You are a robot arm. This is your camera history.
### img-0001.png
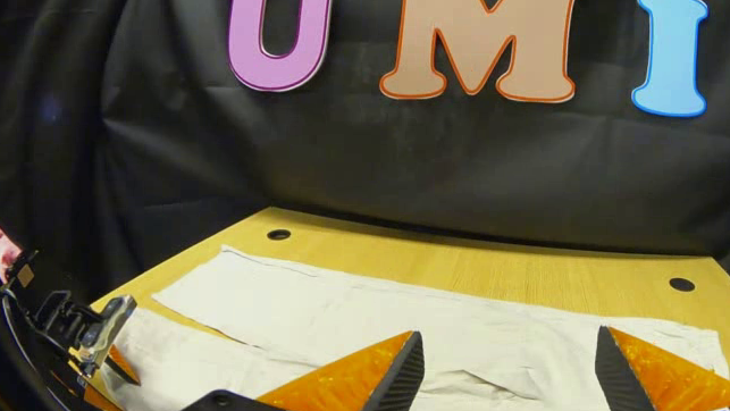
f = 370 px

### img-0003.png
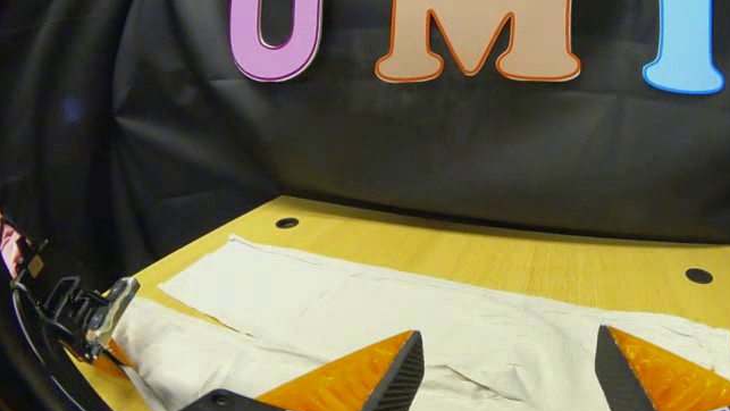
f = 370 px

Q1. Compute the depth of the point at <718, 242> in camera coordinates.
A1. 0.473 m.

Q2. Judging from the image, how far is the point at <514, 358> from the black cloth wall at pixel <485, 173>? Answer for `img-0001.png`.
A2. 0.357 m.

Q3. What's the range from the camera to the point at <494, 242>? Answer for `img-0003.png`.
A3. 0.626 m.

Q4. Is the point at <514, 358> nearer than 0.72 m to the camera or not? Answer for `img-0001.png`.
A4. Yep.

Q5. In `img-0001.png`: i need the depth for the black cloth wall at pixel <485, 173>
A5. 0.597 m.

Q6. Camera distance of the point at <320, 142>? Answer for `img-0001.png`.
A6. 0.662 m.

